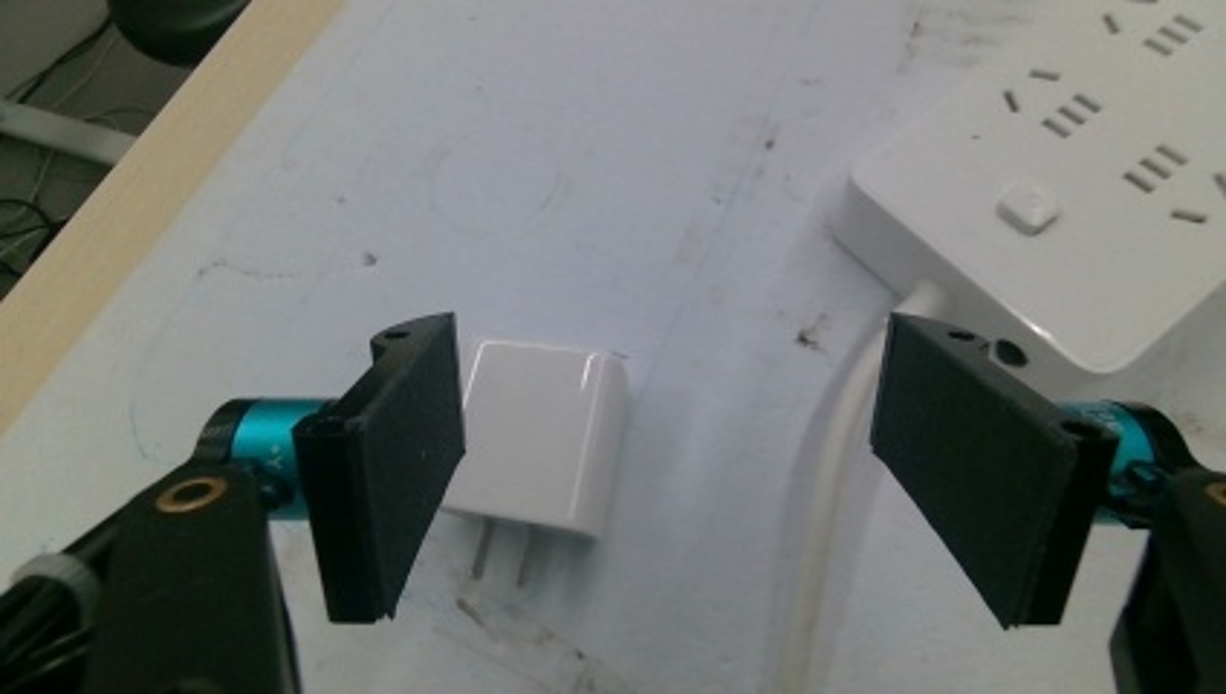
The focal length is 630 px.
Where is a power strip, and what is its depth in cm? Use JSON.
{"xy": [1039, 198], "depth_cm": 16.7}
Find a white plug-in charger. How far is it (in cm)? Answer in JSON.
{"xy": [542, 388], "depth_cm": 16.9}
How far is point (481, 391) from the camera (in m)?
0.171
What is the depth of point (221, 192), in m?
0.253
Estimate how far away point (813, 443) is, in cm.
18.1
